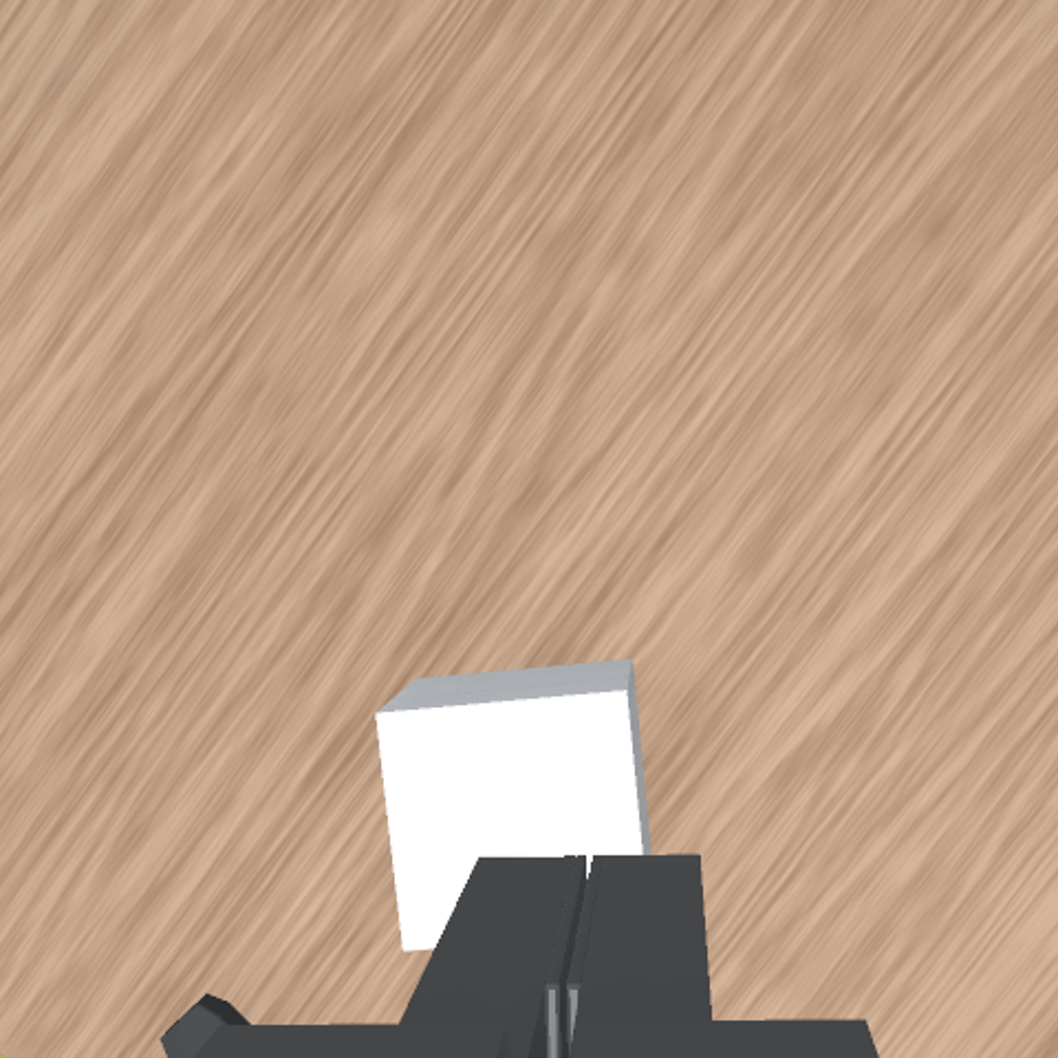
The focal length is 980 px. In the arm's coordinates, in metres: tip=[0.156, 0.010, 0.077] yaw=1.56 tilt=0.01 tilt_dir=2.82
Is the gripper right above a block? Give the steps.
Block: at (508, 776)
Going straight down, the gripper lands at: (634, 670)
Error right in the image ≈ -0.028 m
Error up in the image ≈ -0.016 m
Image right, in the arm's axes = (cos(yaw), sin(yaw)) = (cos(1.56), sin(1.56)) = (0.011, 1.000)
Image up, in the arm's axes = (-sin(yaw), cos(yaw)) = (-1.000, 0.011)
Move = error right · image right + error up · image up = -0.028 · (0.011, 1.000) + (-0.016) · (-1.000, 0.011) = (0.016, -0.028) m
Goal = tip + move = (0.156, 0.010) + (0.016, -0.028) = (0.172, -0.018) m
Distance to move = √(0.016² + (-0.028)²) = 0.032 m
Lined up (within 0.02 m)? 0.032 ≥ 0.02, so no
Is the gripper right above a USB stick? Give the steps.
USB stick: at (199, 1026)
Going straight down, the gripper lands at: (634, 670)
Error right in the image ≈ -0.116 m
Error up in the image ≈ -0.091 m
Image right, in the arm's axes = (cos(yaw), sin(yaw)) = (cos(1.56), sin(1.56)) = (0.011, 1.000)
Image up, in the arm's axes = (-sin(yaw), cos(yaw)) = (-1.000, 0.011)
Move = error right · image right + error up · image up = -0.116 · (0.011, 1.000) + (-0.091) · (-1.000, 0.011) = (0.090, -0.117) m
Goal = tip + move = (0.156, 0.010) + (0.090, -0.117) = (0.246, -0.107) m
Distance to move = √(0.090² + (-0.117)²) = 0.148 m
Lined up (within 0.02 m)? 0.148 ≥ 0.02, so no
